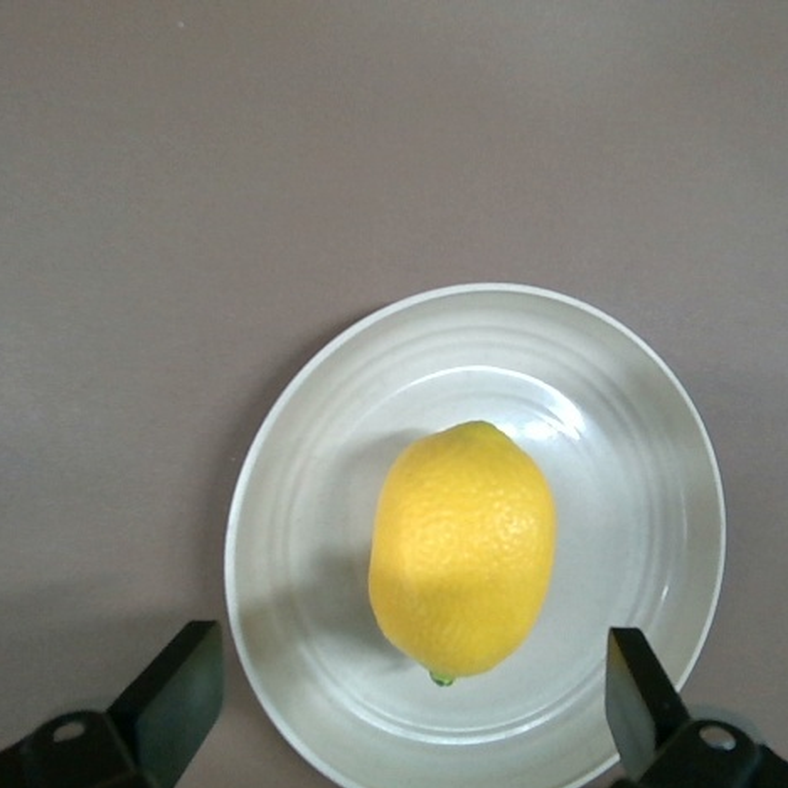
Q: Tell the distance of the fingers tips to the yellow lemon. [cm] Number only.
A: 3.9
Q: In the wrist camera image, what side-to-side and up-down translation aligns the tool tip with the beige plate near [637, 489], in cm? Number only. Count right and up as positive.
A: [+8.5, +2.1]
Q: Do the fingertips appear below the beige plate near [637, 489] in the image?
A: yes
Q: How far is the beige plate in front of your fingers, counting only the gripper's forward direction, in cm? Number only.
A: 10.9
